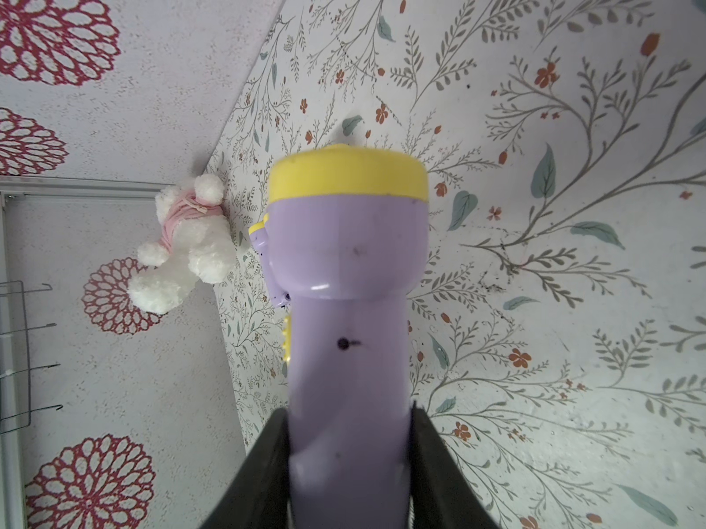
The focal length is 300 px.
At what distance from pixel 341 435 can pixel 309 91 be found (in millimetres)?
390

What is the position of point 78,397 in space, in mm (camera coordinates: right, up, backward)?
(-545, -247, -582)

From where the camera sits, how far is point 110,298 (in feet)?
2.156

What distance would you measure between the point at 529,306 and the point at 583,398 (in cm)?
6.2

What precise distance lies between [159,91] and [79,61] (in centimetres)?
10.5

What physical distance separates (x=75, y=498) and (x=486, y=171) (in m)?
0.838

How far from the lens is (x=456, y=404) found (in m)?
0.269

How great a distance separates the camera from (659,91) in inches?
6.21

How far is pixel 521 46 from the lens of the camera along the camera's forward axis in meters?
0.201

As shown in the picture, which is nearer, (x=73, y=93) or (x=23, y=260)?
(x=73, y=93)

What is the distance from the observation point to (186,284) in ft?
1.691

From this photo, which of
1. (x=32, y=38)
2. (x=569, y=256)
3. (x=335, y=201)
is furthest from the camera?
(x=32, y=38)

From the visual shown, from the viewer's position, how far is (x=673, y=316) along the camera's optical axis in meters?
0.164

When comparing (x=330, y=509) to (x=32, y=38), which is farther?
(x=32, y=38)

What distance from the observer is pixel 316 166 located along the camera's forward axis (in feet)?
0.238

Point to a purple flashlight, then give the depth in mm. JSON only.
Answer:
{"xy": [348, 284], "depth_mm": 73}

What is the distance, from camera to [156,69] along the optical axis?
0.472 metres

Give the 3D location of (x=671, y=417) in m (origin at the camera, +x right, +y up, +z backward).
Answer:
(0.178, -0.079, -0.169)
